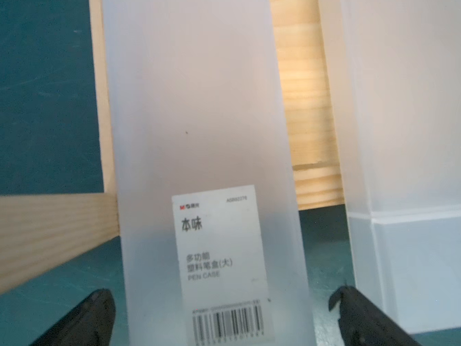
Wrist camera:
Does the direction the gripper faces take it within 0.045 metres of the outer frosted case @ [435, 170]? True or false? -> False
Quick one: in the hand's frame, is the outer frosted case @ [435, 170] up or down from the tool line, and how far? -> It's 3.5 centimetres up in the gripper's frame.
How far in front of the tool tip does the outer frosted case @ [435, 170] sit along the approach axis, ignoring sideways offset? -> Still 2.6 centimetres.
